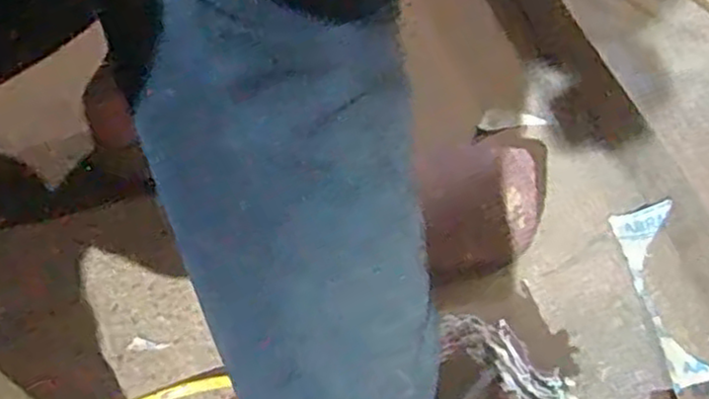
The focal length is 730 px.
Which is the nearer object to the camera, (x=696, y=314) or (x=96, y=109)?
(x=696, y=314)

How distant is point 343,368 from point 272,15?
12.1 cm

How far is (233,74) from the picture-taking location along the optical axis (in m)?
0.252

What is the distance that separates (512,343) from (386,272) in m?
0.177

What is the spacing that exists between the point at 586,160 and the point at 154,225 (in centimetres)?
35.0

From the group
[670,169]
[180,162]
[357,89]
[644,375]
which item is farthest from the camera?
[670,169]

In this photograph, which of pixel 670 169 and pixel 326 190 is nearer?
pixel 326 190

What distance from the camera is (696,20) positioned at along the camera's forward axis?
65.4 cm

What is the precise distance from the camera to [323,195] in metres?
0.250

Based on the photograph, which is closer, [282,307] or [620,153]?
[282,307]

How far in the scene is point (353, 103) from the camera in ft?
0.792

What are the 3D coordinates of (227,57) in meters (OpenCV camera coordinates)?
(-0.042, -0.046, 0.251)

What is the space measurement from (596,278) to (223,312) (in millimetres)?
344

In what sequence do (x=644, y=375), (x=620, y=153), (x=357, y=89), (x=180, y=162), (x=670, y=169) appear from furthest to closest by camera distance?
(x=620, y=153) → (x=670, y=169) → (x=644, y=375) → (x=180, y=162) → (x=357, y=89)

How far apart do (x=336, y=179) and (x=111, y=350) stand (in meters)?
0.294

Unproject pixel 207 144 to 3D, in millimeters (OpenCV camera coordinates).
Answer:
(-51, -19, 261)

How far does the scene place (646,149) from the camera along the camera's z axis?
565 millimetres

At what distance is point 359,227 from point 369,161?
23 mm

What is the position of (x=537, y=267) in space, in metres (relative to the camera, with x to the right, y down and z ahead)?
(0.134, 0.050, 0.529)

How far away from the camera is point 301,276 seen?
25.8cm

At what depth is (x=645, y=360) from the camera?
0.474 meters

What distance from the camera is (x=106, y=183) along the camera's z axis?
567 mm

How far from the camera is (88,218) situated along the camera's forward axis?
0.560m
